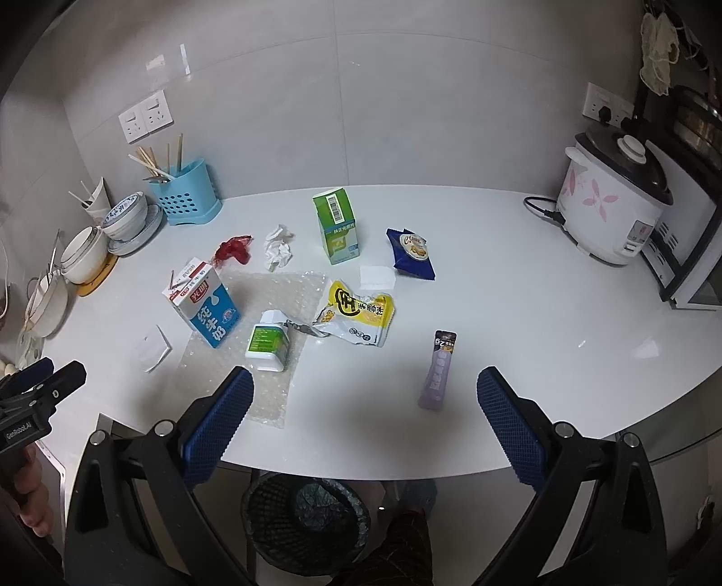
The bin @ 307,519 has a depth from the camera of 0.61 m.
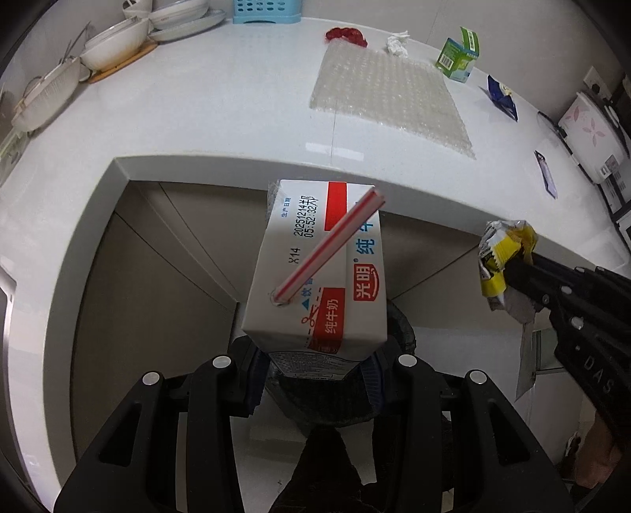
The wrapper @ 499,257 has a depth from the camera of 0.11 m.
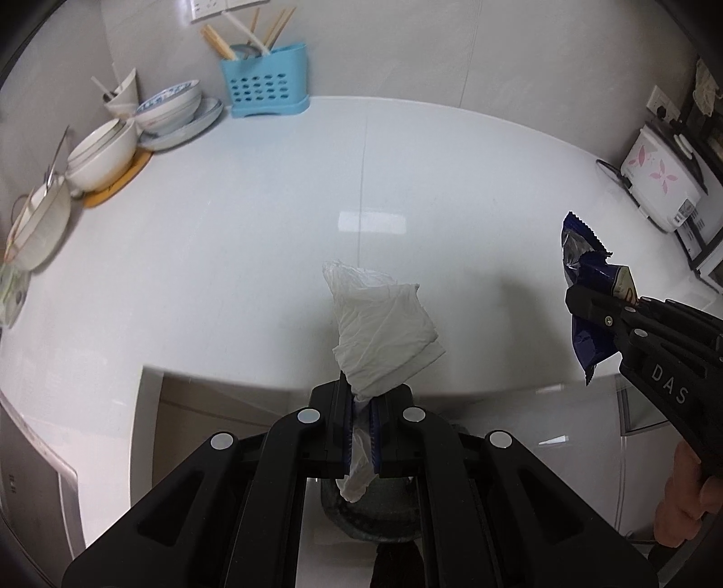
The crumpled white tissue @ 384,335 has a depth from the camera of 0.10 m.
